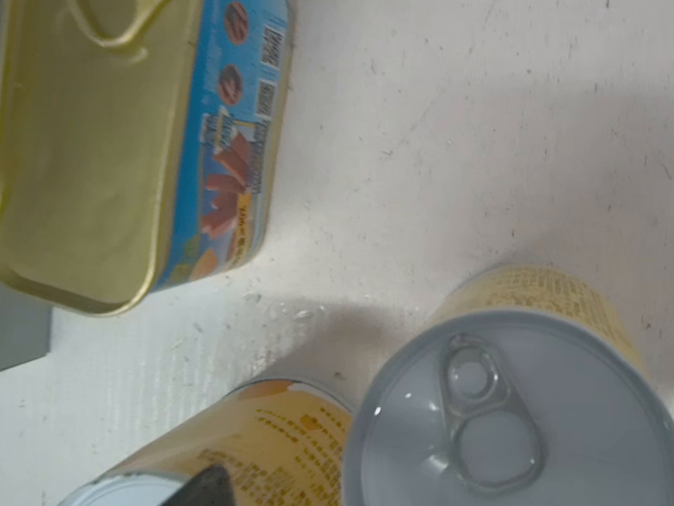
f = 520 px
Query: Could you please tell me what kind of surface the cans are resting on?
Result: A scuffed white surface
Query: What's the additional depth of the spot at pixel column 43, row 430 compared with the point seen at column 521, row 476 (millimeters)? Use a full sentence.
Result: Compared with the point seen at column 521, row 476, the spot at pixel column 43, row 430 is farther from the lens by 141mm.
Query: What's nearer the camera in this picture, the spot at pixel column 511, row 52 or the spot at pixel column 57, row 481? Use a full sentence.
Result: For the spot at pixel column 511, row 52 versus the spot at pixel column 57, row 481, closer to the camera is the spot at pixel column 511, row 52.
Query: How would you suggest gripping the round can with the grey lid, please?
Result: Gently around its sides, avoiding the tab
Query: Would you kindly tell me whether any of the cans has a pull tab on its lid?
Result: Yes, there are pull tabs on can lids here.
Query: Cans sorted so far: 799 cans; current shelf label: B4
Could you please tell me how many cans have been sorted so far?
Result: So far, 799 cans have been sorted.
